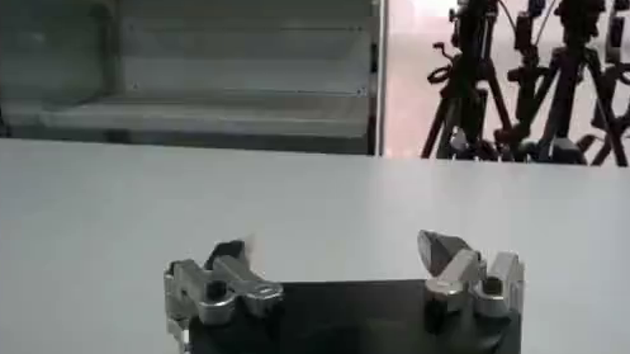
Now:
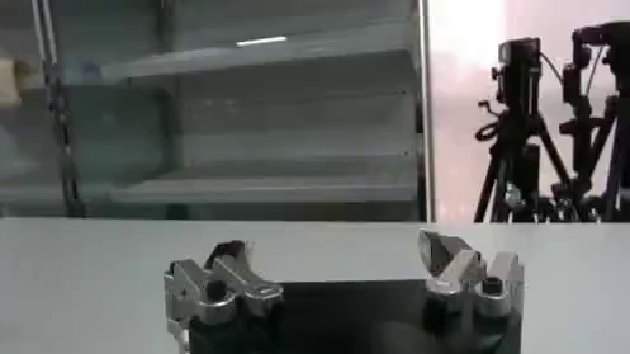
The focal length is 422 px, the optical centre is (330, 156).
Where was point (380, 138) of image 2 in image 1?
[333, 75]
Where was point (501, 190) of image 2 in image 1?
[447, 133]
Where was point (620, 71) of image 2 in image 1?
[569, 23]
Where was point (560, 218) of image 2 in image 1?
[498, 162]
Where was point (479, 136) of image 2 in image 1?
[431, 78]
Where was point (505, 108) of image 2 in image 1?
[458, 52]
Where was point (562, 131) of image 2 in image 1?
[509, 78]
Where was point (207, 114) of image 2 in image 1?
[150, 37]
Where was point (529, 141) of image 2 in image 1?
[478, 86]
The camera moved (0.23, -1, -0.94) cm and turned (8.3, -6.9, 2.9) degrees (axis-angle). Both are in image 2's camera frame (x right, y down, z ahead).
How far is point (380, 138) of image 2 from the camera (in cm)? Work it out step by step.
Same point in image 1: (333, 75)
Lens distortion: small
With the camera's turn undone = (333, 75) rotated by (-8.3, 6.9, -2.9) degrees = (381, 135)
Parallax in y = 135 - 138 = -3 px, too small to triangulate
Estimated depth: about 138.3 cm
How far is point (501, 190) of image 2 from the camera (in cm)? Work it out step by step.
Same point in image 1: (447, 133)
Lens distortion: small
With the camera's turn undone = (447, 133) rotated by (-8.3, 6.9, -2.9) degrees = (504, 187)
Parallax in x = 504 - 501 = 3 px, too small to triangulate
Estimated depth: about 104.6 cm
